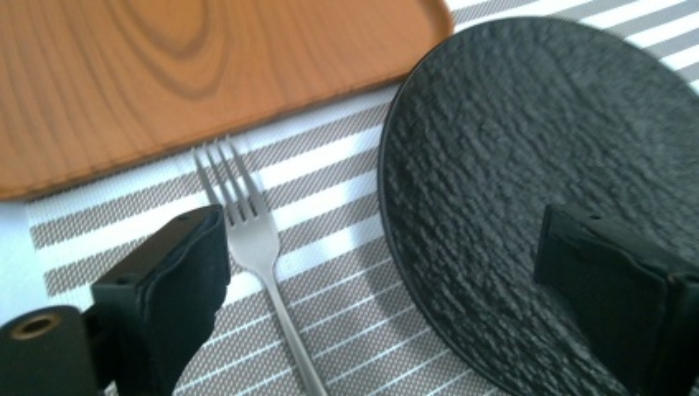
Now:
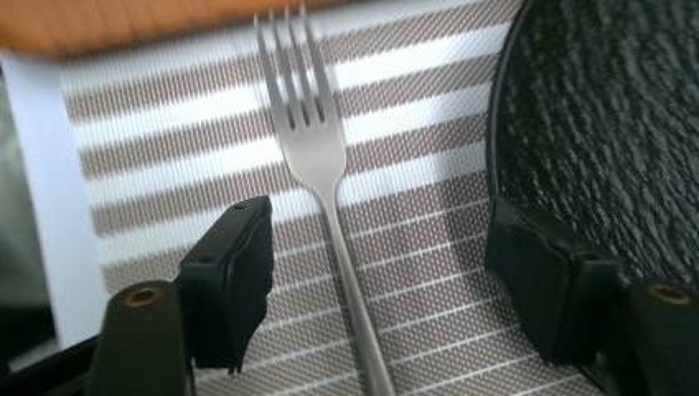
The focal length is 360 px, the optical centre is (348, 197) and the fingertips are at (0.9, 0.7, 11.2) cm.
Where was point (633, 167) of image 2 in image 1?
[495, 213]
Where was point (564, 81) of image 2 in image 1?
[431, 160]
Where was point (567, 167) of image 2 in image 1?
[447, 221]
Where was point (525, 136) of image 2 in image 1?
[409, 203]
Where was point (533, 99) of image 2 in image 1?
[410, 177]
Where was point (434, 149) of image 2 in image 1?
[347, 223]
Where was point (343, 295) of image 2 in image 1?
[292, 357]
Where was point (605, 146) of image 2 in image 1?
[471, 200]
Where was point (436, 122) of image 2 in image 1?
[346, 202]
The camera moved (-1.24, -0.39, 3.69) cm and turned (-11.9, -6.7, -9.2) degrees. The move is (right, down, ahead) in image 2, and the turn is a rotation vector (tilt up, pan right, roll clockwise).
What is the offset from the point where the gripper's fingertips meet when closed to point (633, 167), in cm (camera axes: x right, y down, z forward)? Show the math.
Same point in image 1: (495, 213)
Lens distortion: small
With the camera's turn undone = (495, 213) rotated by (11.9, 6.7, 9.2) degrees = (549, 165)
Shift in x = 549 - 633 = -84 px
Pixels from centre = 549 - 348 = 201 px
Depth = (focal length × move right - pixels from centre × move ahead) / shift = (360 × (-1.24) - 201 × 3.69) / (-84) = (-446.4 - 741.69) / (-84) = -1188.09 / (-84) = 14.1 cm
Right of the camera ≈ 11.3 cm
Down from the camera ≈ -1.2 cm
From the fingertips = (right, down, depth) - fingertips = (11.3, -1.2, 14.1) - (0.9, 0.7, 11.2) = (10.4, -1.9, 2.9) cm
Would closing now pinch that exact spot? no
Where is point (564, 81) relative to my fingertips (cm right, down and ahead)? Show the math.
Same point in image 1: (431, 160)
Lens distortion: small
With the camera's turn undone = (431, 160) rotated by (11.9, 6.7, 9.2) degrees = (493, 98)
Shift in x = 493 - 564 = -71 px
Pixels from centre = 493 - 348 = 145 px
Depth = (focal length × move right - pixels from centre × move ahead) / shift = (360 × (-1.24) - 145 × 3.69) / (-71) = (-446.4 - 535.05) / (-71) = -981.45 / (-71) = 13.8 cm
Right of the camera = (x - centre x) × depth / focal length = (564 - 348) × 13.8 / 360 = 8.3 cm
Down from the camera = (y - centre y) × depth / focal length = (81 - 197) × 13.8 / 360 = -4.4 cm
From the fingertips = (right, down, depth) - fingertips = (8.3, -4.4, 13.8) - (0.9, 0.7, 11.2) = (7.4, -5.1, 2.6) cm
Would closing now pinch that exact spot? no
